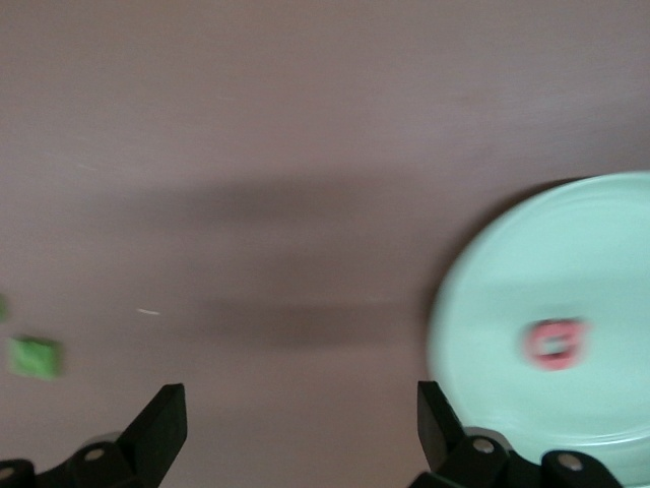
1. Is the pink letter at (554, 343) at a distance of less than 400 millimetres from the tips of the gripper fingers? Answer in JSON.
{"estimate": true}
